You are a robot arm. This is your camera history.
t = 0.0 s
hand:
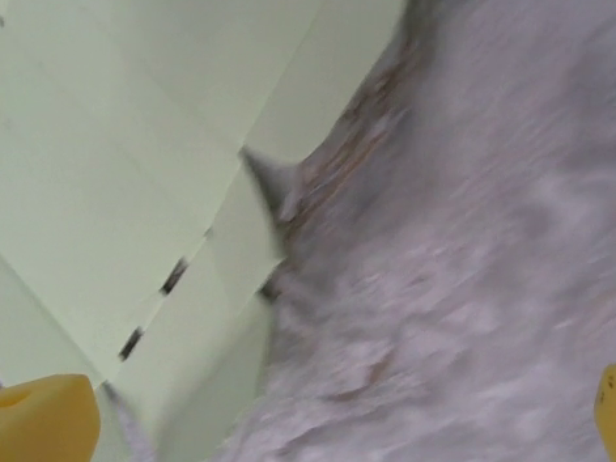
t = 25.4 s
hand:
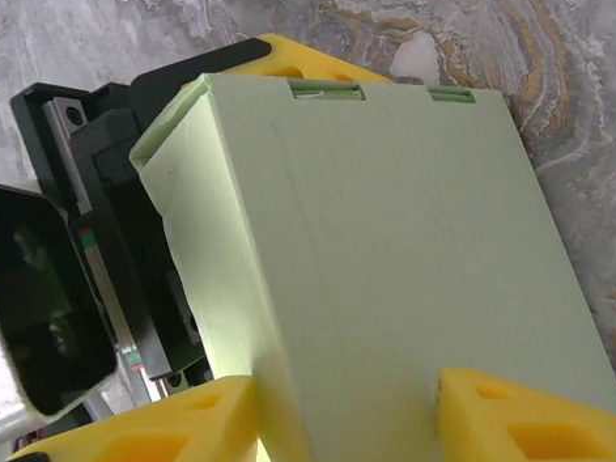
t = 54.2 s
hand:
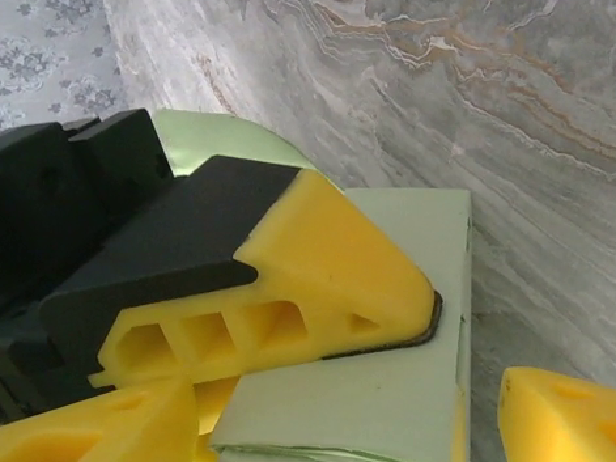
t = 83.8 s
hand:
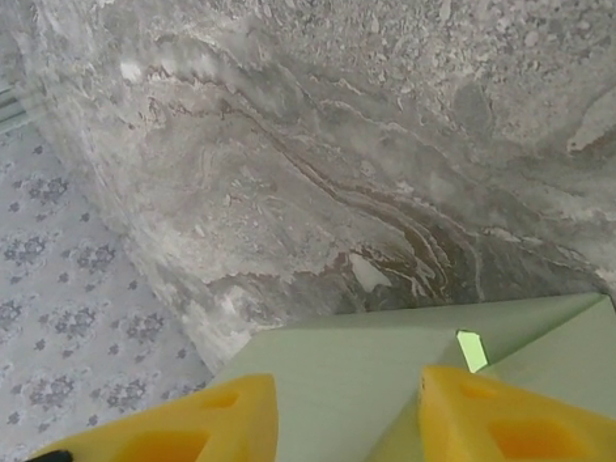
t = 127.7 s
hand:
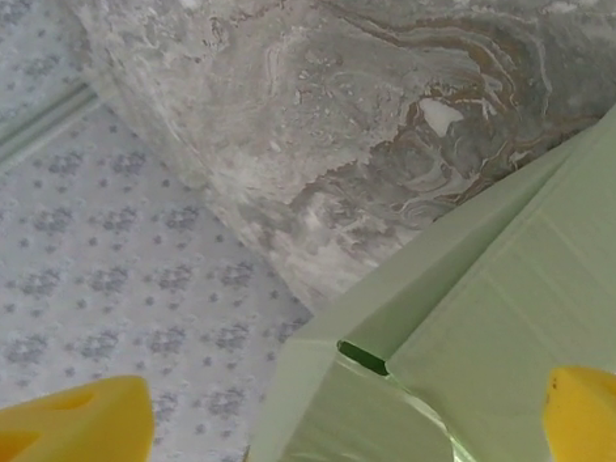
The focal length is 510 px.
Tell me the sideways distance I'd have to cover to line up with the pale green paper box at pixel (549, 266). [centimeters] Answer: Right by 5.1 centimeters.
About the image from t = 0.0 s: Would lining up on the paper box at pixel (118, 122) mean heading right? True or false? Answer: False.
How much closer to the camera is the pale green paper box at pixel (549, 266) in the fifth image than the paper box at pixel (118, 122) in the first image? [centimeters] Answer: 9.3 centimeters.
